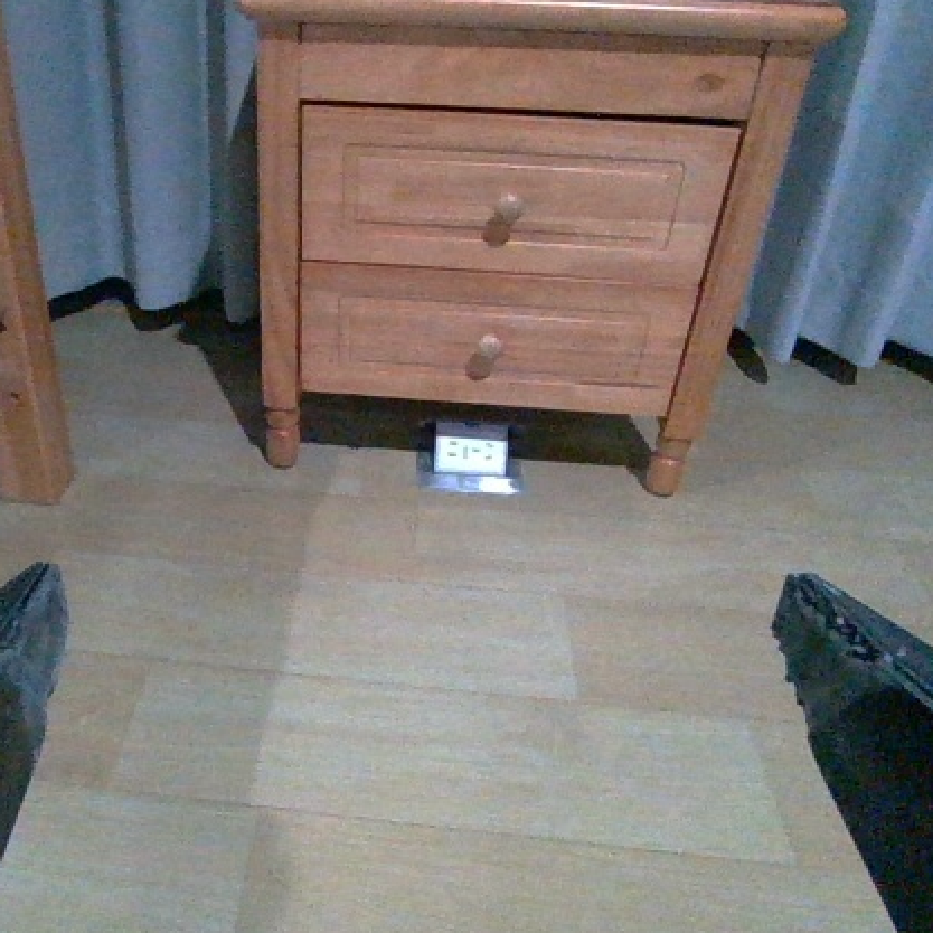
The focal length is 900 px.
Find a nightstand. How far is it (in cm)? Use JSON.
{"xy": [520, 168], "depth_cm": 79.5}
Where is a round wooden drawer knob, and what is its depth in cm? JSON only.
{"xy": [488, 347], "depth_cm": 88.3}
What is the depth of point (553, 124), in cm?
77.3
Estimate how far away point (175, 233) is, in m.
1.142
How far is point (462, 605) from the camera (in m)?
0.827
